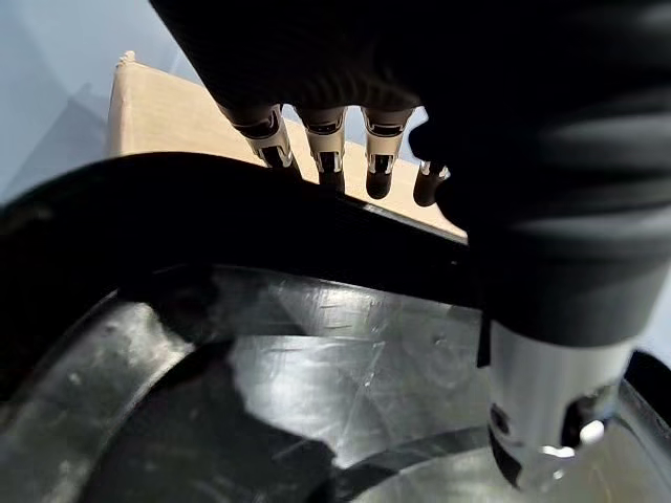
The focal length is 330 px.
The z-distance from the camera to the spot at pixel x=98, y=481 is 9.6 centimeters.
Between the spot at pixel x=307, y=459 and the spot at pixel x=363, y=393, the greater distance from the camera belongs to the spot at pixel x=363, y=393.
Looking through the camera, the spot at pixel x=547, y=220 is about 5.2 centimeters away.
